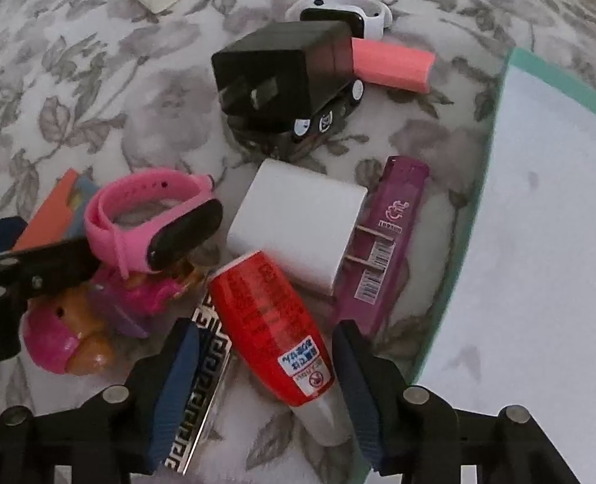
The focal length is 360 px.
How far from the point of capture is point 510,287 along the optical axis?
0.137 metres

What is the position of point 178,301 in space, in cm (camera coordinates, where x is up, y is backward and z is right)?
(-2.6, -14.6, -5.1)

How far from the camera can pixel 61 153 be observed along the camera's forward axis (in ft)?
0.599

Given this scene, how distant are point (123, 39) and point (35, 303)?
0.698 ft

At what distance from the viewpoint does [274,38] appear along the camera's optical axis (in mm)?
118

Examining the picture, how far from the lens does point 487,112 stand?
0.566 ft

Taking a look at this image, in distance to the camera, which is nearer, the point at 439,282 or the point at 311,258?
the point at 311,258

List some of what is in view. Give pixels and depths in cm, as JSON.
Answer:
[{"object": "purple lighter", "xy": [383, 242], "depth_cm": 14.0}, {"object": "pink watch", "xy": [151, 224], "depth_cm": 11.8}, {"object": "white watch", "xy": [343, 13], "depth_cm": 16.5}, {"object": "black charger", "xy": [273, 74], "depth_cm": 11.1}, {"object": "pink toy", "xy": [70, 337], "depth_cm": 11.2}, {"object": "red bottle", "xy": [270, 331], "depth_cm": 10.9}]

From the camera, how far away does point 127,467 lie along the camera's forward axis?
5.8cm

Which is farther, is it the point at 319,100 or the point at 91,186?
the point at 91,186

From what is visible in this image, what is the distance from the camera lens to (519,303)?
0.134 m

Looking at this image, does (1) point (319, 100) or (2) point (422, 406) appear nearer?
(2) point (422, 406)

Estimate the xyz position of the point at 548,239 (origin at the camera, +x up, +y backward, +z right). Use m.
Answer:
(0.000, -0.142, 0.123)

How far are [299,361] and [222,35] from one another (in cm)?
20.8

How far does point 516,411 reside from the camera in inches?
2.70

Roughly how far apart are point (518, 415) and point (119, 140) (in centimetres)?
21.8

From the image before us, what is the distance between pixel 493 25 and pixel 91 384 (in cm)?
33.6

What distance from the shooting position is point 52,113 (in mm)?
197
